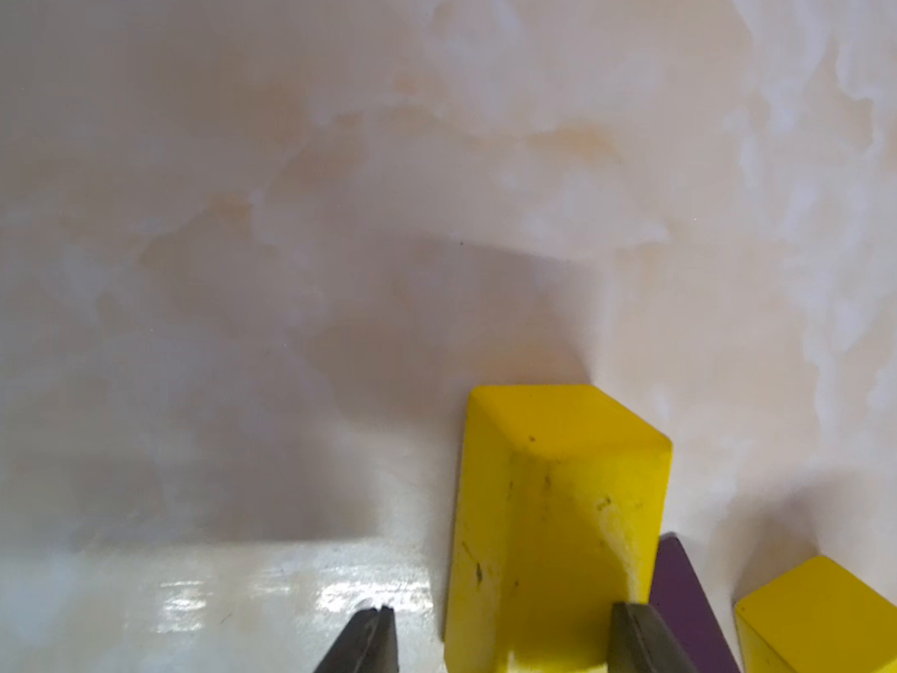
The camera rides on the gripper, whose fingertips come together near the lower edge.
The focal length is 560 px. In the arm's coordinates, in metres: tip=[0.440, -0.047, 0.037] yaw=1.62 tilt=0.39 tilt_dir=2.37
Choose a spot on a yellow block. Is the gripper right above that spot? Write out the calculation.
Yellow block: pixel (553, 540)
Spot straight below the gripper: (496, 642)
Gap right in the image ≈ 0.009 m
Gap up in the image ≈ 0.019 m
Image right, in the arm's axes = (cos(yaw), sin(yaw)) = (cos(1.62), sin(1.62)) = (-0.049, 0.999)
Image up, in the arm's axes = (-sin(yaw), cos(yaw)) = (-0.999, -0.049)
Move = gap right × image right + gap up × image up = 0.009 × (-0.049, 0.999) + 0.019 × (-0.999, -0.049) = (-0.019, 0.008) m
Target = tip + move = (0.440, -0.047) + (-0.019, 0.008) = (0.421, -0.039) m
Length of the move = √((-0.019)² + 0.008²) = 0.021 m
Lined up (within 0.02 m)? 0.021 ≥ 0.02, so no
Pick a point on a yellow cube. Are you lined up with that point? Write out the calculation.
Yellow cube: pixel (835, 670)
Spot straight below the gripper: (496, 642)
Gap right in the image ≈ 0.077 m
Gap up in the image ≈ -0.026 m
Image right, in the arm's axes = (cos(yaw), sin(yaw)) = (cos(1.62), sin(1.62)) = (-0.049, 0.999)
Image up, in the arm's axes = (-sin(yaw), cos(yaw)) = (-0.999, -0.049)
Move = gap right × image right + gap up × image up = 0.077 × (-0.049, 0.999) + (-0.026) × (-0.999, -0.049) = (0.022, 0.078) m
Target = tip + move = (0.440, -0.047) + (0.022, 0.078) = (0.462, 0.031) m
Length of the move = √(0.022² + 0.078²) = 0.081 m
Lined up (within 0.02 m)? 0.081 ≥ 0.02, so no
